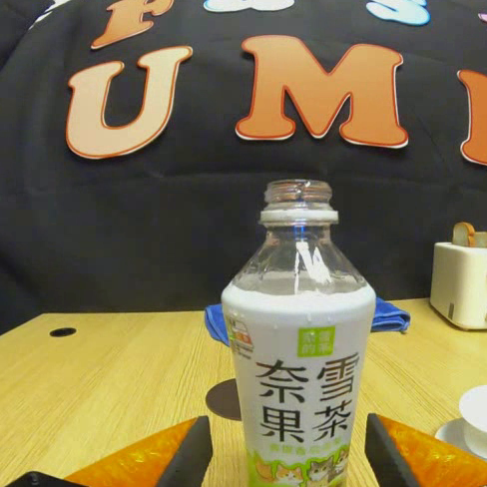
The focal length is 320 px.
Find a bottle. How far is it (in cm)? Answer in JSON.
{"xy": [299, 391], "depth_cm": 10.7}
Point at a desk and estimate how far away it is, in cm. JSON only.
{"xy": [98, 391], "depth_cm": 31.3}
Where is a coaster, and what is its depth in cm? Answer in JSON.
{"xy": [223, 399], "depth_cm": 31.9}
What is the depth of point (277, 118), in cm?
56.3
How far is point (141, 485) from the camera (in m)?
0.080
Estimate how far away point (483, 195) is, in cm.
67.3
